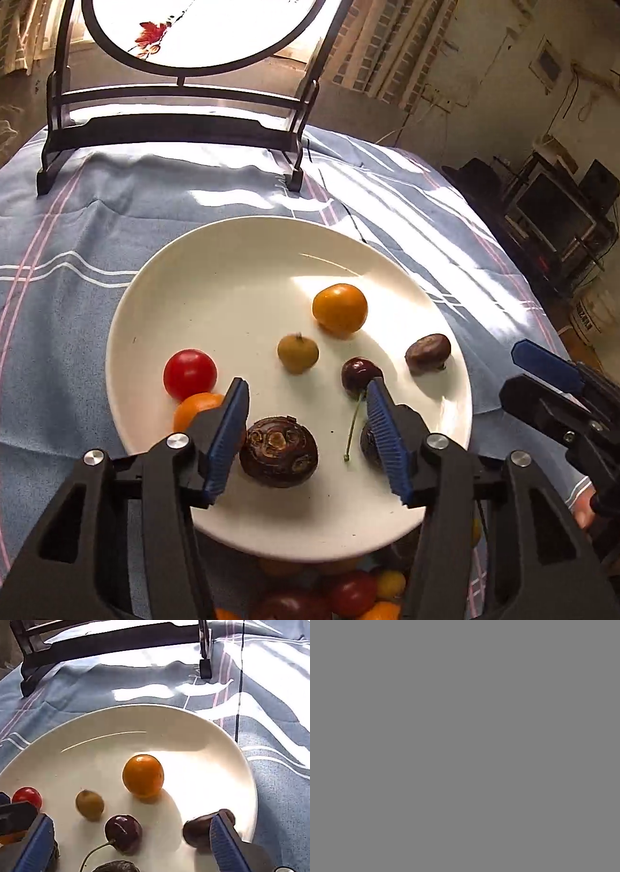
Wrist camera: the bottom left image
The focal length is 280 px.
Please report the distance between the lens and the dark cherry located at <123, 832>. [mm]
206 mm
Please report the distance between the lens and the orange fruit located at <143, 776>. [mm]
236 mm
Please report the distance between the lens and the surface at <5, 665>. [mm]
1130 mm
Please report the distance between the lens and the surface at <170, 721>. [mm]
298 mm
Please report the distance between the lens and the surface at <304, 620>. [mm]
511 mm
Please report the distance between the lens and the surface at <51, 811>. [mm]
265 mm
